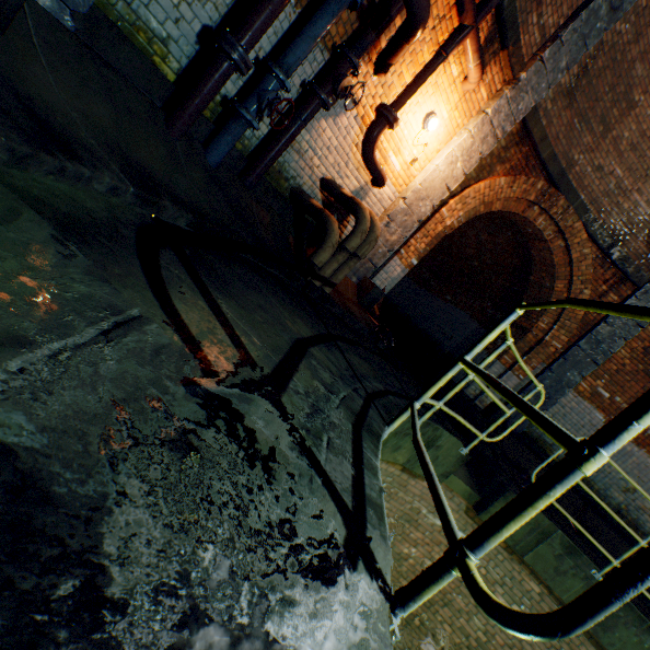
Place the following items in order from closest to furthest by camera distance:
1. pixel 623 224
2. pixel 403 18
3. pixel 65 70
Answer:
1. pixel 65 70
2. pixel 403 18
3. pixel 623 224

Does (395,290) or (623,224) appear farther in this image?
(395,290)

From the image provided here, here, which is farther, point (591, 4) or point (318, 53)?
point (591, 4)

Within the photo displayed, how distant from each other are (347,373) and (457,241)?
12.1 meters

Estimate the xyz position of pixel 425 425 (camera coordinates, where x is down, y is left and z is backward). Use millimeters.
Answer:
(1136, -1135, -4044)

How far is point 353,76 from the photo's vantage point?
4.12m

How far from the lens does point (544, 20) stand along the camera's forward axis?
550 centimetres

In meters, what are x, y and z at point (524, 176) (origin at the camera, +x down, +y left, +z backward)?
(-2.92, -3.91, -6.89)

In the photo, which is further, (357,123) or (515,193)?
(515,193)

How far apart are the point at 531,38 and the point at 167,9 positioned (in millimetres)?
5791

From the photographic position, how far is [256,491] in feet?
3.48

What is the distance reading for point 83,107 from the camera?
2081 mm

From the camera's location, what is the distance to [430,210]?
21.3 ft

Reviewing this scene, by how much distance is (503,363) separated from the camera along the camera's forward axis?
845cm

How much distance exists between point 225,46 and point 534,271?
8290 mm

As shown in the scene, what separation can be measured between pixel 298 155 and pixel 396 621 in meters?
4.94

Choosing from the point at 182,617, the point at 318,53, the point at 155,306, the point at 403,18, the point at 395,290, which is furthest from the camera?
the point at 395,290

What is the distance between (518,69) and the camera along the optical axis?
5.69m

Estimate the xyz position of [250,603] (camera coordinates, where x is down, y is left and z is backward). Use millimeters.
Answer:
(636, 172, -813)

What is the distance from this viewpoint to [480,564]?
230 inches

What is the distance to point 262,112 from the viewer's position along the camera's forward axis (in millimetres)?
3515

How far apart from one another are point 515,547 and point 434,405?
11.2ft

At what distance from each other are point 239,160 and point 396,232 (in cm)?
332
